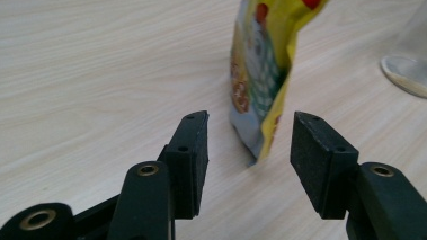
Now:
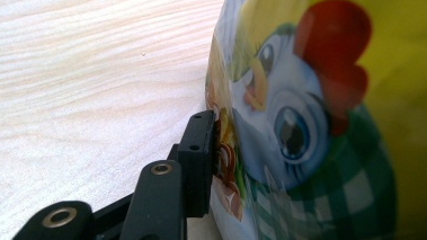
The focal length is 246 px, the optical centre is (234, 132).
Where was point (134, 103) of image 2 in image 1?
[187, 72]
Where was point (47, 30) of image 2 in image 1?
[132, 36]
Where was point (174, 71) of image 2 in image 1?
[208, 55]
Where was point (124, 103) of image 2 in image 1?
[181, 72]
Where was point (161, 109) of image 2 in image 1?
[203, 76]
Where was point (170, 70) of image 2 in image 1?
[206, 54]
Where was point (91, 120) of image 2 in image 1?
[164, 81]
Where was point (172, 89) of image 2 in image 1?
[209, 65]
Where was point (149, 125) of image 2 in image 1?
[197, 84]
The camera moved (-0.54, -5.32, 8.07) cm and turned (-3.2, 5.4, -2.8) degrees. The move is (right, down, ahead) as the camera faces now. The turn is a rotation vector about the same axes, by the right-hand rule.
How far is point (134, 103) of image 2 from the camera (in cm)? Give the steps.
Match in image 1: (187, 72)
Lens distortion: small
Corrected for the turn = (187, 72) rotated by (3.2, -5.4, 2.8) degrees = (165, 53)
Parallax in y = 53 - 103 = -50 px
Pixels from centre = 53 - 132 = -79 px
Depth = (focal length × move down - pixels from centre × move ahead) / parallax = (246 × (-5.32) - (-79) × 8.07) / (-50) = (-1308.72 - (-637.53)) / (-50) = -671.19 / (-50) = 13.4 cm
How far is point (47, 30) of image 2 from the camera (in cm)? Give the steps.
Match in image 1: (132, 36)
Lens distortion: small
Corrected for the turn = (132, 36) rotated by (3.2, -5.4, 2.8) degrees = (106, 9)
Parallax in x = 106 - 47 = 59 px
Pixels from centre = 106 - 234 = -128 px
Depth = (focal length × move right - pixels from centre × move ahead) / parallax = (246 × (-0.54) - (-128) × 8.07) / 59 = (-132.84 - (-1032.96)) / 59 = 900.12 / 59 = 15.3 cm
